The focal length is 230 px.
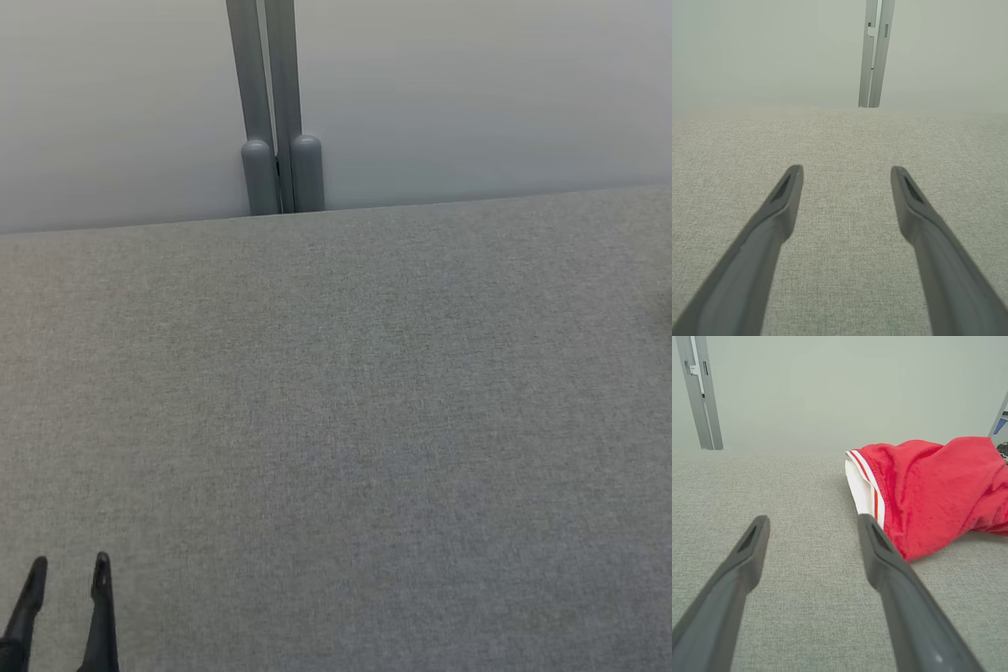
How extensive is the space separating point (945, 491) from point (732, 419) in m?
0.68

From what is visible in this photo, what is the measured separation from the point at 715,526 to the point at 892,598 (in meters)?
0.23

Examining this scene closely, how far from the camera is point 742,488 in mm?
311

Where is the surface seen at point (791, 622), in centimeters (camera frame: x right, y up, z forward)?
(-3.8, -9.5, 18.1)

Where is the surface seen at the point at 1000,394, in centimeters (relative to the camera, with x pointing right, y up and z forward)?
(52.8, 36.3, 83.2)

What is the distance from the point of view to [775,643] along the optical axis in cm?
16.7

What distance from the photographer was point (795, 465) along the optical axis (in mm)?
395

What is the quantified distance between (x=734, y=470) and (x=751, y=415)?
0.44 meters

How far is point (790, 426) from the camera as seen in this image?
2.493 feet

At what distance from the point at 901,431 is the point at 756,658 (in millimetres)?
822

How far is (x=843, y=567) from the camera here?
0.753ft

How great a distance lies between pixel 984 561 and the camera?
27.3 centimetres

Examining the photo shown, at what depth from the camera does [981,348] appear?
741 mm

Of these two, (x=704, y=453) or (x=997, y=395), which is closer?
(x=704, y=453)

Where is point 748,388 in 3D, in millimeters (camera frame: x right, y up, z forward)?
(-275, 352, 672)

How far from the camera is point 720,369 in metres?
0.63

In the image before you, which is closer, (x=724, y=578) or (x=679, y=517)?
(x=724, y=578)

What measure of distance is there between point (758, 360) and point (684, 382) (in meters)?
0.23

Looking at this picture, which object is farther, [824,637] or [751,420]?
[751,420]

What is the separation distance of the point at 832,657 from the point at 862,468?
0.676 feet

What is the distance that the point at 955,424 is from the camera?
865 mm

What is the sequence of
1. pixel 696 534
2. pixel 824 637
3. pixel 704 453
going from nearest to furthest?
pixel 824 637 < pixel 696 534 < pixel 704 453

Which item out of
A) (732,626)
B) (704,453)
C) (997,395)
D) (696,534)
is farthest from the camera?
(997,395)
